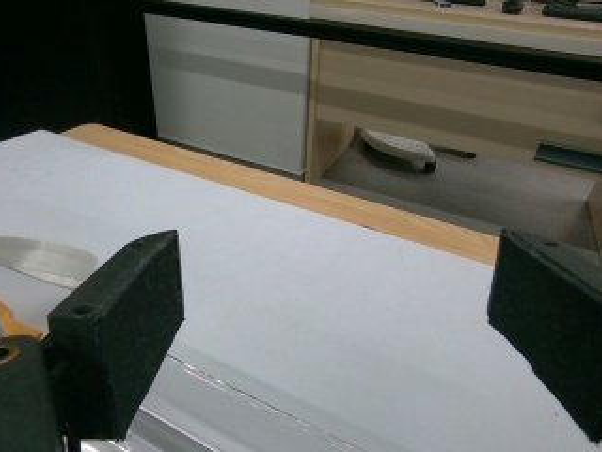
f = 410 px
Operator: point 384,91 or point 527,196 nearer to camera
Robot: point 384,91
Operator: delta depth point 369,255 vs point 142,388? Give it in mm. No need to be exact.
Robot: 350 mm
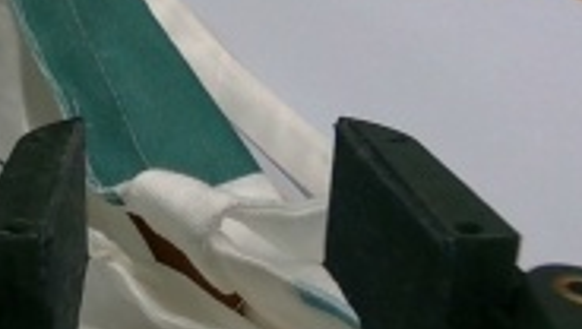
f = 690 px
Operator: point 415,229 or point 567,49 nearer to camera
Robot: point 415,229
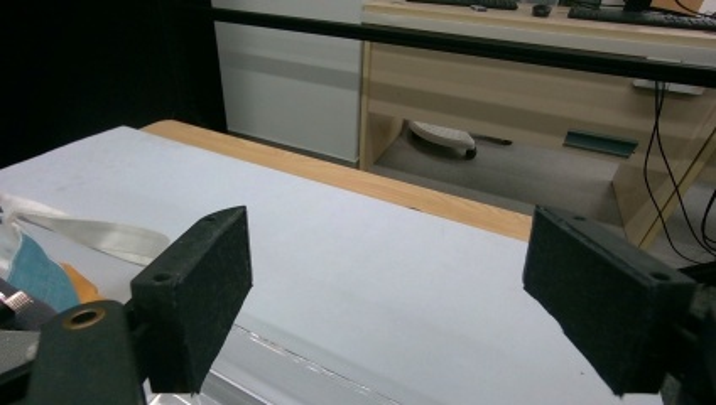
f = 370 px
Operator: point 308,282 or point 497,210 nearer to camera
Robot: point 308,282
